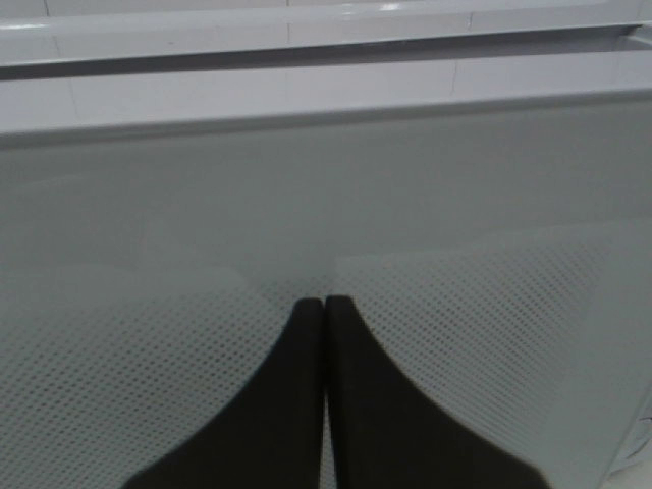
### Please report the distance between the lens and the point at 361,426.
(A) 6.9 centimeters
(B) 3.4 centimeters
A

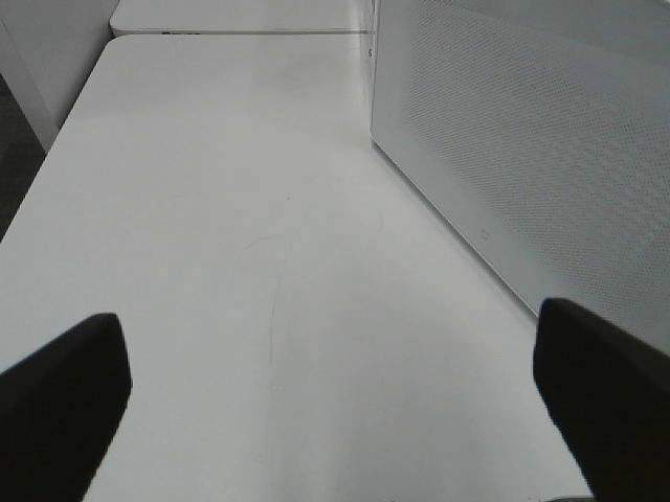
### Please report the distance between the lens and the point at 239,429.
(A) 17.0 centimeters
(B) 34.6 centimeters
B

